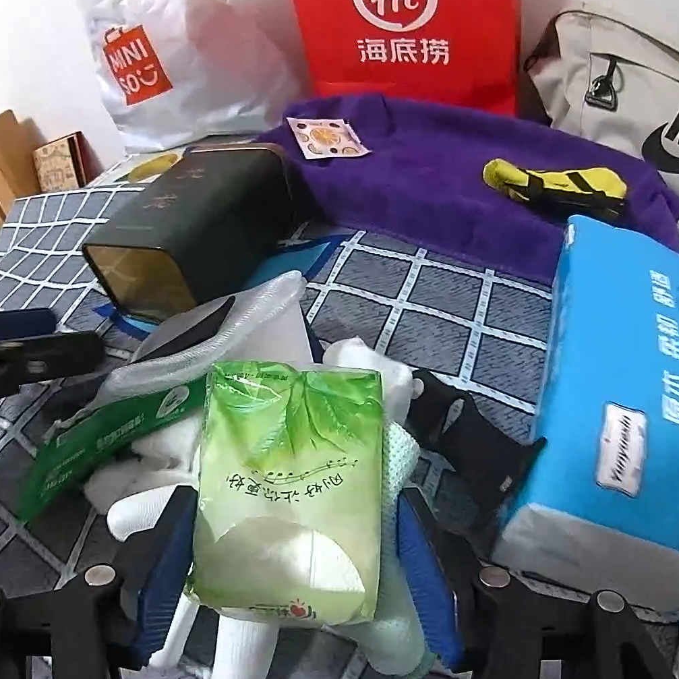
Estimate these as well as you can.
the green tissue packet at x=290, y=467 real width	4.9 cm
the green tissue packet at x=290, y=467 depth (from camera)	11.0 cm
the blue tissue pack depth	8.0 cm
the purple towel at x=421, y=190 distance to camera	21.4 cm
